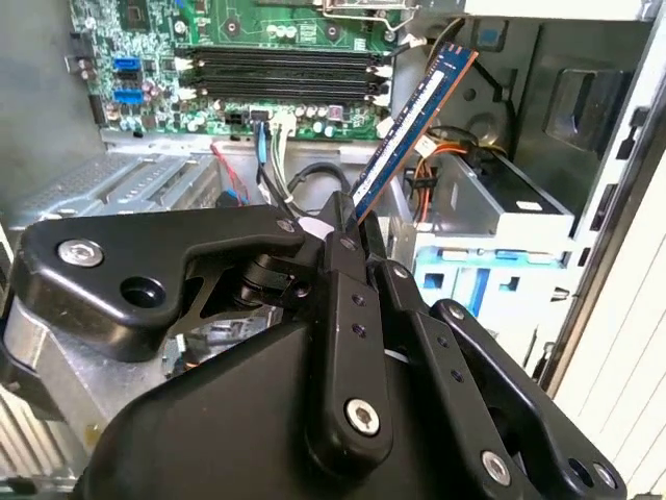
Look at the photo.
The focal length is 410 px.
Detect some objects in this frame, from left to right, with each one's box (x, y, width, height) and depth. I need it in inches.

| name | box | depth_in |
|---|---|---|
| green motherboard | [71, 0, 323, 141] | 12.3 |
| black cable | [257, 162, 37, 57] | 12.6 |
| white cable bundle | [271, 113, 26, 91] | 12.5 |
| black cable | [287, 161, 64, 32] | 14.4 |
| red cable | [414, 144, 53, 79] | 13.9 |
| black cable | [426, 18, 39, 53] | 11.7 |
| black cable | [428, 125, 51, 21] | 12.1 |
| black cable | [472, 59, 46, 100] | 13.1 |

